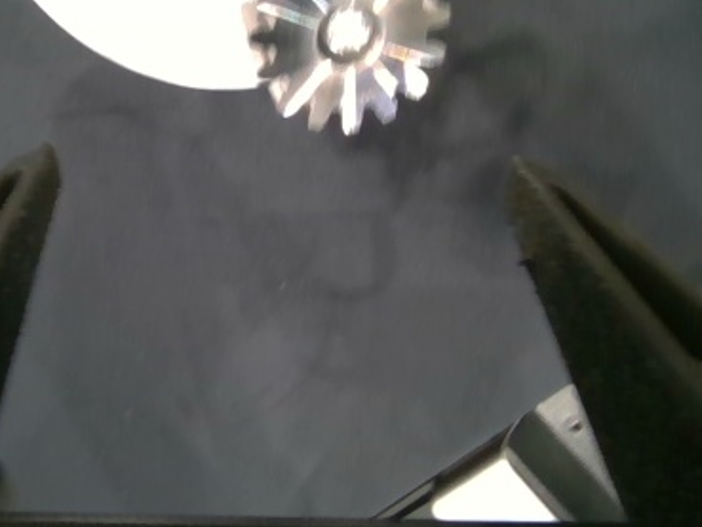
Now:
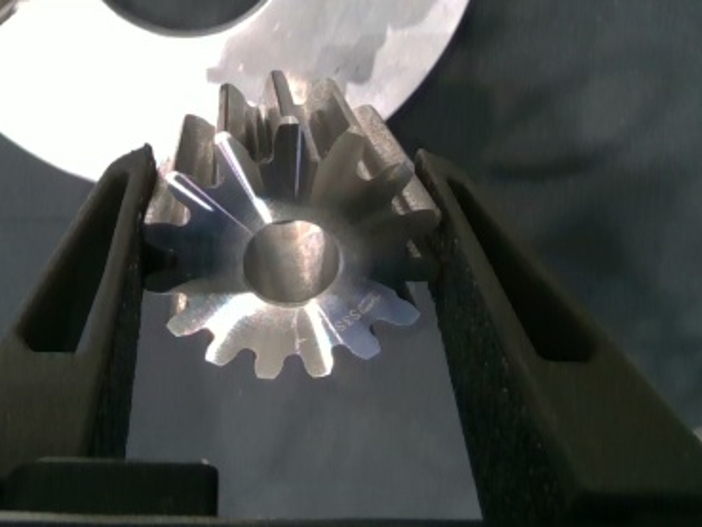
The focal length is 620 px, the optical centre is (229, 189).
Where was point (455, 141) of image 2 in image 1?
[471, 12]
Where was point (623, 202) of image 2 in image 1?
[622, 65]
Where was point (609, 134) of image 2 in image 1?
out of view
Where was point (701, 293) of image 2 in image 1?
[697, 154]
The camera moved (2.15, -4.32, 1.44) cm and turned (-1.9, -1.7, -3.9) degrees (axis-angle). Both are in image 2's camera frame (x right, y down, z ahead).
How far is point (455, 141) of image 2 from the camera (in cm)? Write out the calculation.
In image 1: (471, 12)
Lens distortion: small
Corrected for the turn = (471, 12) rotated by (1.9, 1.7, 3.9) degrees = (507, 5)
Parallax in y = 5 − 141 = -136 px
Pixels from centre = 5 − 189 = -184 px
Depth = (focal length × move down − pixels from centre × move ahead) ÷ parallax = (620 × (-4.32) − (-184) × 1.44) ÷ (-136) = (-2678.4 − (-264.96)) ÷ (-136) = -2413.44 ÷ (-136) = 17.7 cm
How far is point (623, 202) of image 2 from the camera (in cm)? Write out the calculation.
In image 1: (622, 65)
Lens distortion: small
Corrected for the turn = (622, 65) rotated by (1.9, 1.7, 3.9) degrees = (660, 69)
Parallax in y = 69 − 202 = -133 px
Pixels from centre = 69 − 189 = -120 px
Depth = (focal length × move down − pixels from centre × move ahead) ÷ parallax = (620 × (-4.32) − (-120) × 1.44) ÷ (-133) = (-2678.4 − (-172.8)) ÷ (-133) = -2505.6 ÷ (-133) = 18.8 cm
